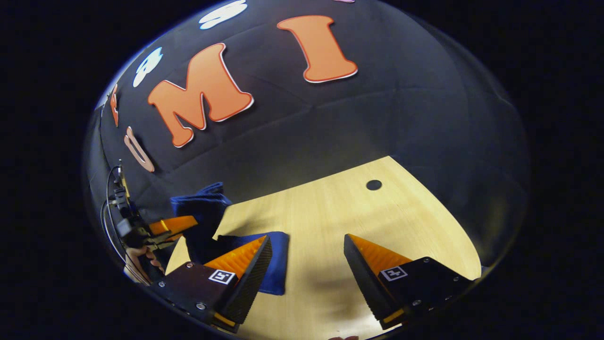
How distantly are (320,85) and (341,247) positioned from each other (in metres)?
0.482

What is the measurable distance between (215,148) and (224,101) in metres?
0.197

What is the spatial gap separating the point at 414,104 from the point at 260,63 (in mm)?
510

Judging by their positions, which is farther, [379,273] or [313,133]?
[313,133]

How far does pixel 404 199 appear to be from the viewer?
1.144 ft

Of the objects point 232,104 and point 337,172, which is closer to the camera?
point 232,104

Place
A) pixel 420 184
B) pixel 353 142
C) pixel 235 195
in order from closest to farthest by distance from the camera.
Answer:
1. pixel 420 184
2. pixel 353 142
3. pixel 235 195

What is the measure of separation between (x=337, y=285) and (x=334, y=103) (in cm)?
52.7

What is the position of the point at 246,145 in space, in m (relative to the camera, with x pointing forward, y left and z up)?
(0.471, 0.190, 0.108)

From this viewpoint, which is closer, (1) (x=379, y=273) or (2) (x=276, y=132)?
(1) (x=379, y=273)

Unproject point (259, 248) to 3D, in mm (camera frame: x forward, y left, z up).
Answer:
(119, 40, -78)

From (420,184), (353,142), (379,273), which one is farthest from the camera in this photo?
(353,142)

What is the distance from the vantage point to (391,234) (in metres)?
0.286

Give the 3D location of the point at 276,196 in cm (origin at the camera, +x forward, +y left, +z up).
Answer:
(61.8, 11.0, -10.9)

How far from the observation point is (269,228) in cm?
47.7

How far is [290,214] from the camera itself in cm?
49.7

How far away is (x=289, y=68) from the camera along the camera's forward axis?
0.310 m

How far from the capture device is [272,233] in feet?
1.319

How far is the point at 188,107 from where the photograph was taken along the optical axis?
13.37 inches

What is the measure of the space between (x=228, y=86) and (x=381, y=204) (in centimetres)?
57.9

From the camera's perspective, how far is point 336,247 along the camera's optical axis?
0.326 m

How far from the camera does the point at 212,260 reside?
85mm

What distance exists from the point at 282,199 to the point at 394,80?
63.4 centimetres
